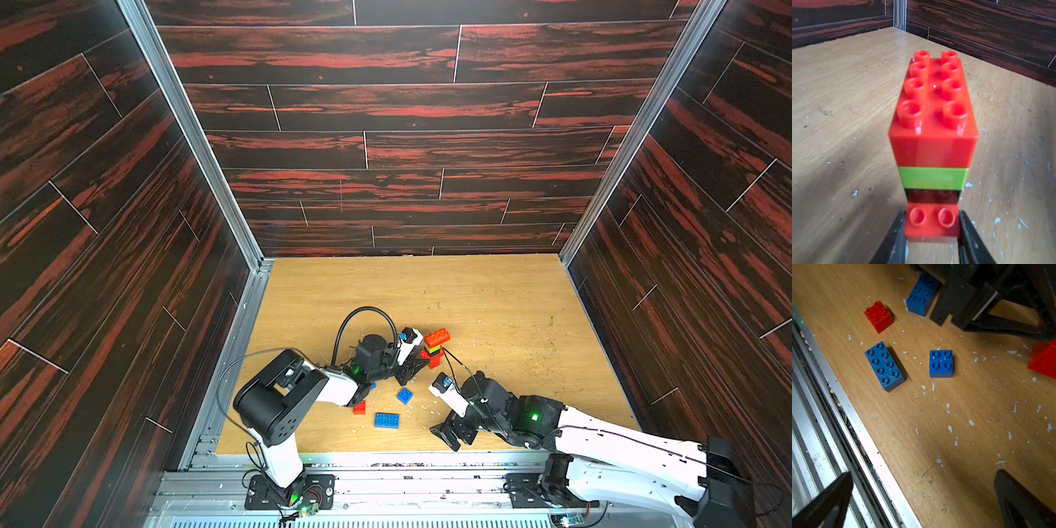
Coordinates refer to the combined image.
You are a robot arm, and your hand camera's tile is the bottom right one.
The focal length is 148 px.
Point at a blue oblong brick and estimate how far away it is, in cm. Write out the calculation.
Pixel: (884, 366)
Endpoints: (875, 372), (894, 361)
Span in pixels = sqrt((894 - 875)**2 + (372 - 361)**2) = 22 px
Physical span ~ 3.1 cm
Depth = focal length * physical span / span in pixels = 148 * 3.1 / 22 = 20.9 cm
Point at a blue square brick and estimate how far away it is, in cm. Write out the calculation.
Pixel: (941, 364)
Endpoints: (929, 364), (953, 364)
Span in pixels = 953 - 929 = 24 px
Physical span ~ 3.1 cm
Depth = focal length * physical span / span in pixels = 148 * 3.1 / 24 = 19.1 cm
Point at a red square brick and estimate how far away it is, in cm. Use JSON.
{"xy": [878, 316], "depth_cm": 22.8}
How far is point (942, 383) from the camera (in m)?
0.214
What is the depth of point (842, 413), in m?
0.245
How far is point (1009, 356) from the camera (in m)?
0.211
